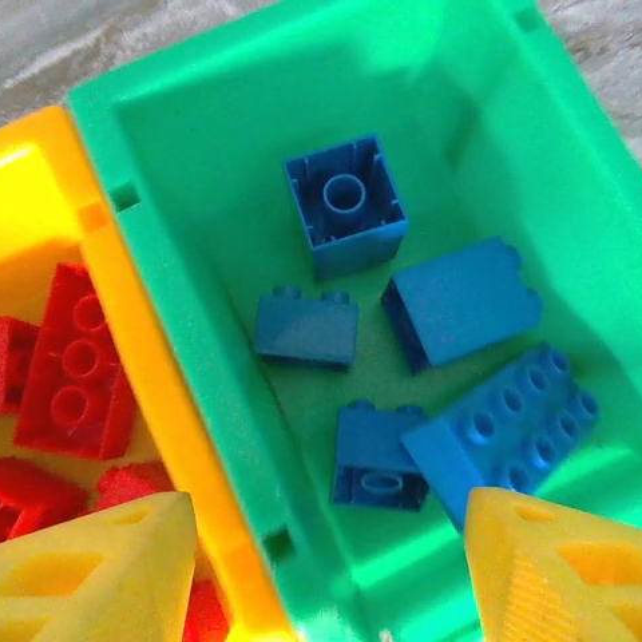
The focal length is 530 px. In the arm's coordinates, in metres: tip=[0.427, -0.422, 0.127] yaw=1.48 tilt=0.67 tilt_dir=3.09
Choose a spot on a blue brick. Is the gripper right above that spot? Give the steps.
Blue brick: pixel (510, 431)
Where the gripper would land: (333, 485)
Offset right in the image: about 0.050 m
Offset up in the image: about 0.017 m
Image right, in the arm's axes = (cos(yaw), sin(yaw)) = (cos(1.48), sin(1.48)) = (0.091, 0.996)
Image up, in the arm's axes = (-sin(yaw), cos(yaw)) = (-0.996, 0.091)
Move = offset right * image right + offset up * image up = 0.050 * (0.091, 0.996) + 0.017 * (-0.996, 0.091) = (-0.012, 0.051) m
New position = tip + move = (0.427, -0.422) + (-0.012, 0.051) = (0.415, -0.371) m
Length of the move = sqrt((-0.012)^2 + 0.051^2) = 0.052 m
Lined up (within 0.02 m)? 0.052 >= 0.02, so no
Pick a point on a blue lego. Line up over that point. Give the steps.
Blue lego: pixel (460, 301)
Where the gripper would land: (333, 485)
Offset right in the image: about 0.040 m
Offset up in the image: about 0.057 m
Image right, in the arm's axes = (cos(yaw), sin(yaw)) = (cos(1.48), sin(1.48)) = (0.091, 0.996)
Image up, in the arm's axes = (-sin(yaw), cos(yaw)) = (-0.996, 0.091)
Move = offset right * image right + offset up * image up = 0.040 * (0.091, 0.996) + 0.057 * (-0.996, 0.091) = (-0.053, 0.045) m
New position = tip + move = (0.427, -0.422) + (-0.053, 0.045) = (0.374, -0.377) m
Length of the move = sqrt((-0.053)^2 + 0.045^2) = 0.070 m
Lined up to begin with (within 0.02 m)? 0.070 >= 0.02, so no
